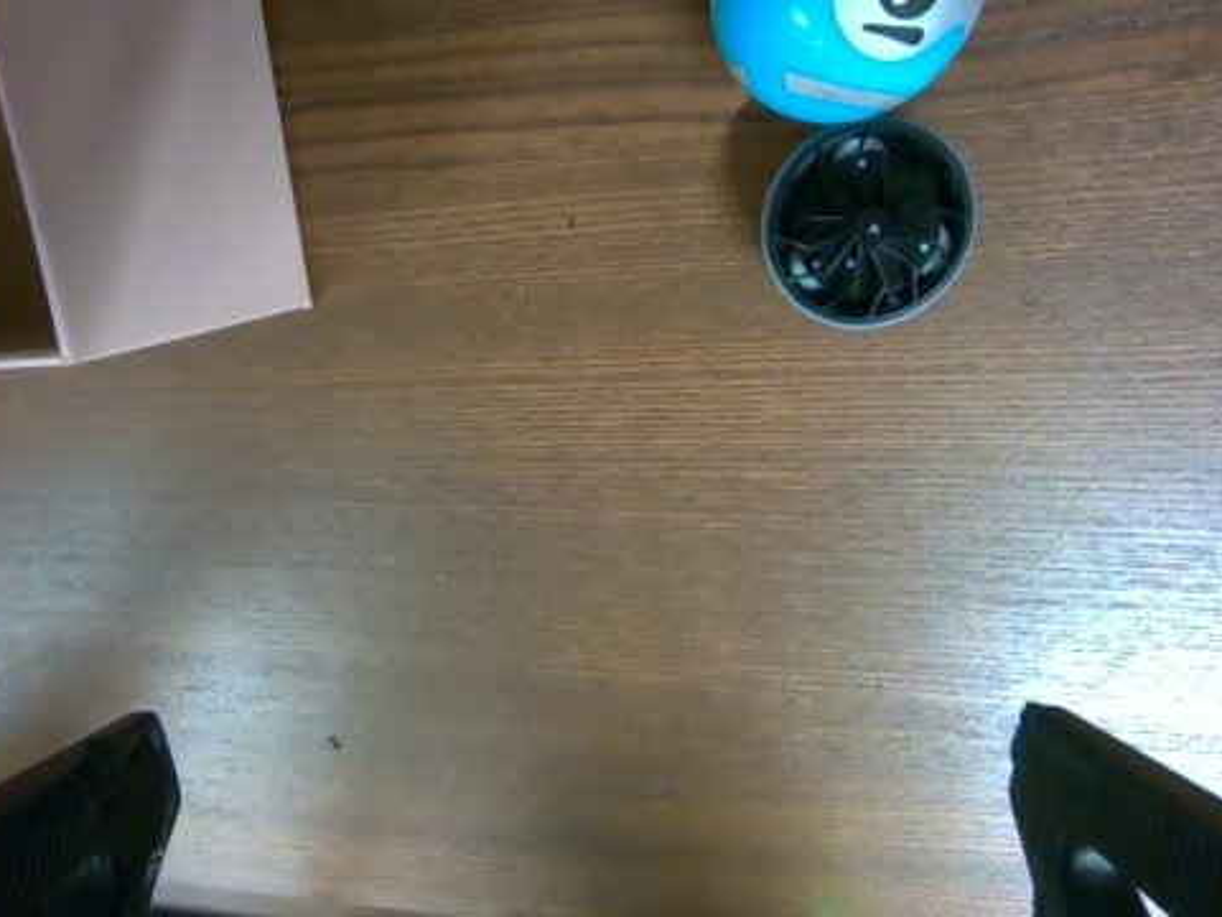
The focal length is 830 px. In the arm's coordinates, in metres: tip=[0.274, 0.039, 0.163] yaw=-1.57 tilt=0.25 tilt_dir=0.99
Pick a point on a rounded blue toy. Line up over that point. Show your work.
Rounded blue toy: at (828, 59)
Going straight down, the gripper lands at: (692, 410)
Error right in the picture ≈ 0.029 m
Error up in the picture ≈ 0.091 m
Picture right, in the arm's axes = (cos(yaw), sin(yaw)) = (cos(-1.57), sin(-1.57)) = (0.001, -1.000)
Picture up, in the arm's axes = (-sin(yaw), cos(yaw)) = (1.000, 0.001)
Move = error right × picture right + error up × picture up = 0.029 × (0.001, -1.000) + 0.091 × (1.000, 0.001) = (0.091, -0.029) m
Goal = tip + move = (0.274, 0.039) + (0.091, -0.029) = (0.365, 0.010) m
Length of the move = √(0.091² + (-0.029)²) = 0.096 m
Lined up before moving (within 0.02 m)? 0.096 ≥ 0.02, so no
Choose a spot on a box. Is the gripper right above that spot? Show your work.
Box: at (36, 131)
Going straight down, the gripper lands at: (692, 410)
Error right in the picture ≈ -0.134 m
Error up in the picture ≈ 0.077 m
Picture right, in the arm's axes = (cos(yaw), sin(yaw)) = (cos(-1.57), sin(-1.57)) = (0.001, -1.000)
Picture up, in the arm's axes = (-sin(yaw), cos(yaw)) = (1.000, 0.001)
Move = error right × picture right + error up × picture up = -0.134 × (0.001, -1.000) + 0.077 × (1.000, 0.001) = (0.077, 0.134) m
Goal = tip + move = (0.274, 0.039) + (0.077, 0.134) = (0.351, 0.173) m
Length of the move = √(0.077² + 0.134²) = 0.155 m
Lined up (within 0.02 m)? 0.155 ≥ 0.02, so no
